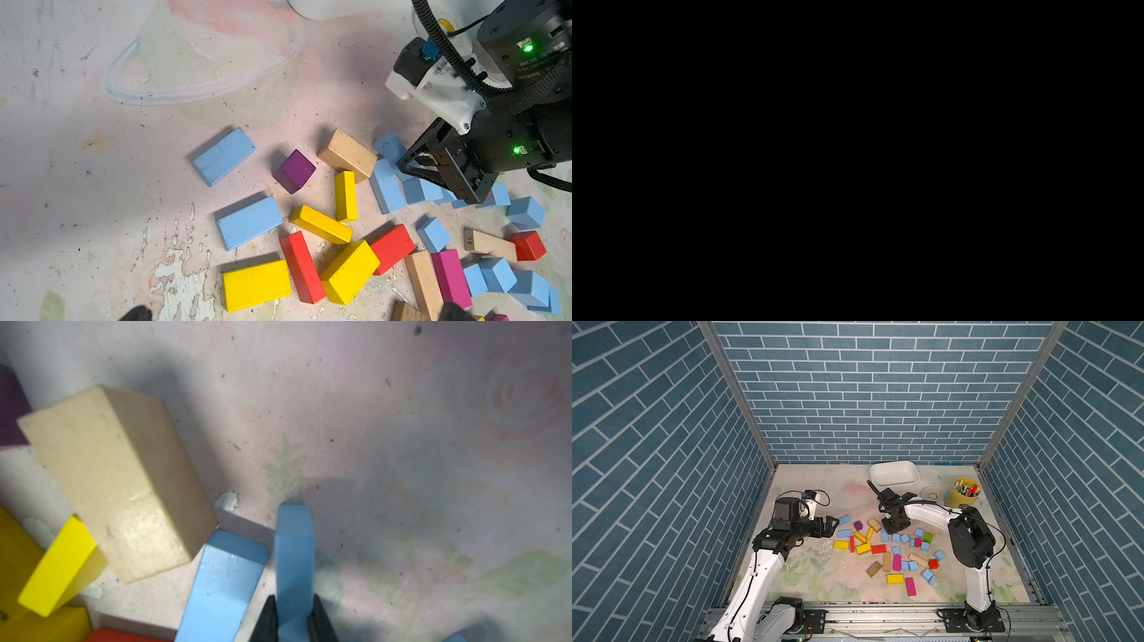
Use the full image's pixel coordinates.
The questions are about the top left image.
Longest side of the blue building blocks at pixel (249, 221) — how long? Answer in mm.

59 mm

